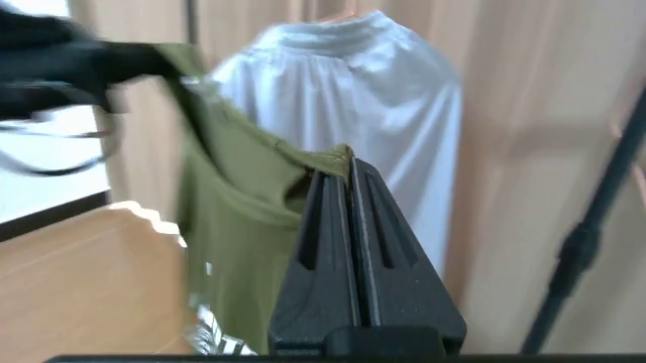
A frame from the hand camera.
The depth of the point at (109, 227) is 58.1 in.
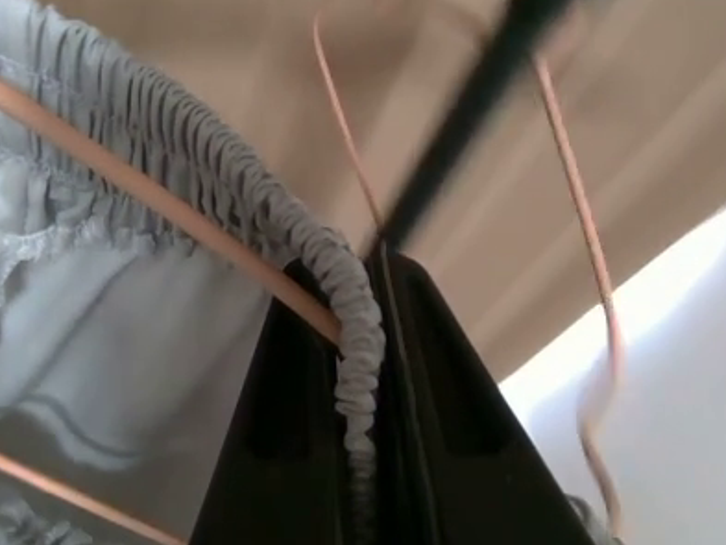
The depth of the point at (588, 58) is 26.8 in.
